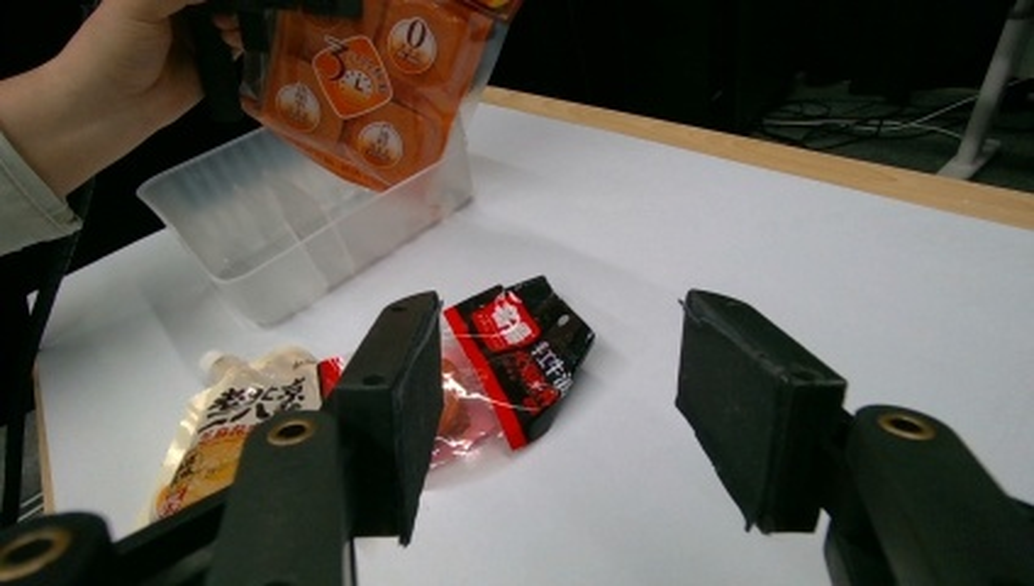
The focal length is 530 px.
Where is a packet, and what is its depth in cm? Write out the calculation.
Pixel: (525, 338)
Endpoints: (479, 380), (586, 326)
Size in pixels = sqrt((586 - 479)^2 + (380 - 326)^2) = 120 px
Actual size: about 6.5 cm
Depth = focal length * actual size / size in pixels = 530 * 6.5 / 120 = 28.7 cm
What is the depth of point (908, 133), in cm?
160.4
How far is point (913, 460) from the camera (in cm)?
6.0
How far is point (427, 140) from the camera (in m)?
0.405
